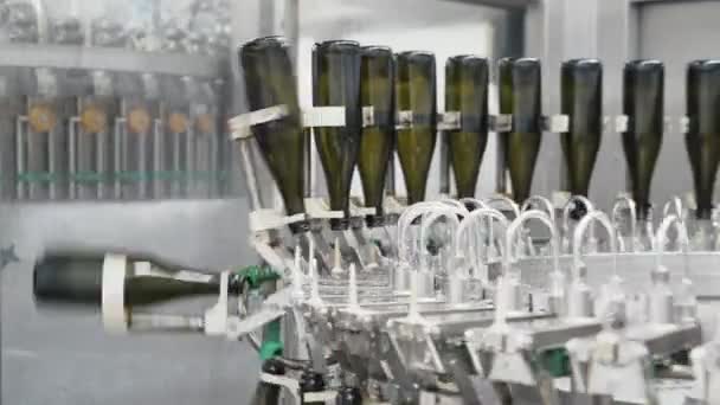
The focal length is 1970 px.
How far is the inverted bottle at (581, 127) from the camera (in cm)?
407.8
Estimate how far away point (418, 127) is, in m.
3.817
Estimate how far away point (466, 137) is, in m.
3.917
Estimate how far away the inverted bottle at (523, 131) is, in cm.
403.7
